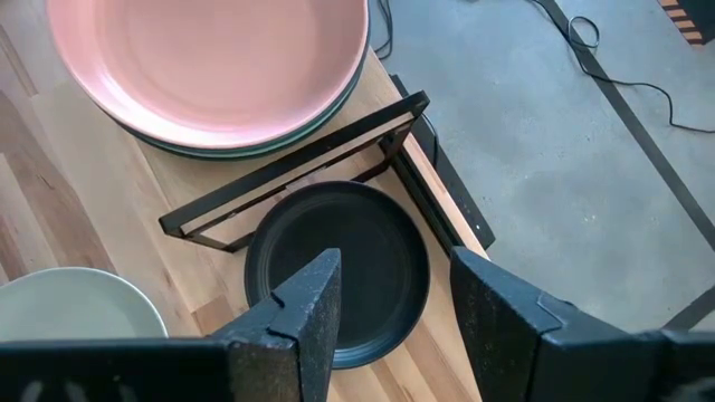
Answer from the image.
Q: Poking the pink plate at [215, 73] so it moves away from the image's vertical centre line: left or right side?
A: right
Q: To centre the pink plate at [215, 73] in the photo, should the camera be panned right or left?
A: left
